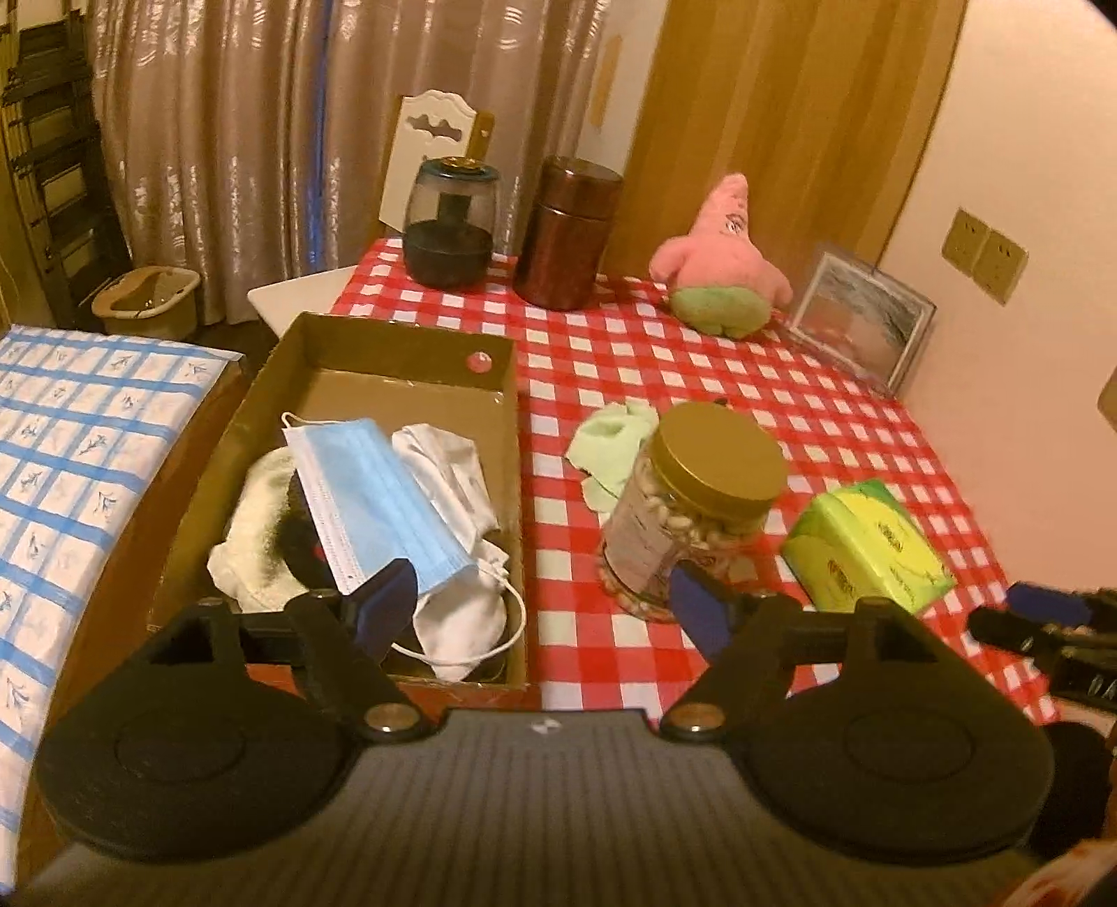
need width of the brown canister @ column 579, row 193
about 10.5cm
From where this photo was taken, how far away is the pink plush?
about 66.7cm
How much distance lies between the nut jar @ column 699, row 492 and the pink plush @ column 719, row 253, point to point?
about 49.6cm
